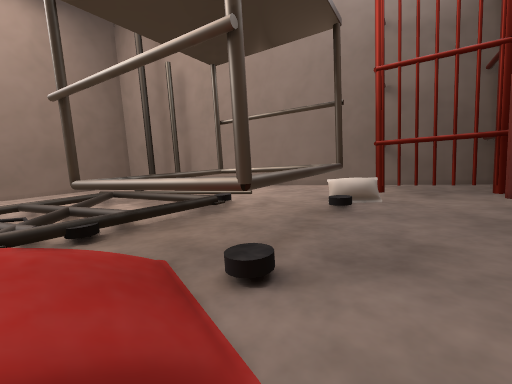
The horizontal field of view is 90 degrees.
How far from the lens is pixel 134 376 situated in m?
0.255

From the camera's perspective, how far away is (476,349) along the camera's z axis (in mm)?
343

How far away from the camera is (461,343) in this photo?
1.165 feet

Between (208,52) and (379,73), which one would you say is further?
(379,73)

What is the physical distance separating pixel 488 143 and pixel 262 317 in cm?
231.2

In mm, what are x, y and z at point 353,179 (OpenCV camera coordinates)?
(580, -74, 1520)

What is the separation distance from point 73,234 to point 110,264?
2.114ft

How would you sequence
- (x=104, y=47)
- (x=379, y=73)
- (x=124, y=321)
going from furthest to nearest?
(x=104, y=47), (x=379, y=73), (x=124, y=321)

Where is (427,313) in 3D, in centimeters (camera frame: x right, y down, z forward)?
(28.6, 20.3, 42.6)

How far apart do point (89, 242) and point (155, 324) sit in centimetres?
82.4

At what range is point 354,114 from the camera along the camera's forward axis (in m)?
2.337

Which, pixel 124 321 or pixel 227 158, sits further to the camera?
pixel 227 158

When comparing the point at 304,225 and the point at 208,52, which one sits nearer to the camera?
the point at 304,225

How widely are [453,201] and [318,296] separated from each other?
4.163ft

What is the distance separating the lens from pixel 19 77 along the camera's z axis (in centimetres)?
302.3

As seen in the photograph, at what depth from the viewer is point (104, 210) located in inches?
49.22

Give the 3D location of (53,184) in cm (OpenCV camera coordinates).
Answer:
(-263.2, -9.7, 331.9)

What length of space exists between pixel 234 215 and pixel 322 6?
3.387ft

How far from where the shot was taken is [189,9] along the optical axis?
107.2 cm

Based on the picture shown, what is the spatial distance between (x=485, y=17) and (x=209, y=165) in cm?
283.6

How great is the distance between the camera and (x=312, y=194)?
1942 millimetres

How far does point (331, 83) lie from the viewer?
2406mm

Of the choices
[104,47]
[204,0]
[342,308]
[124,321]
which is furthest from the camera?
[104,47]
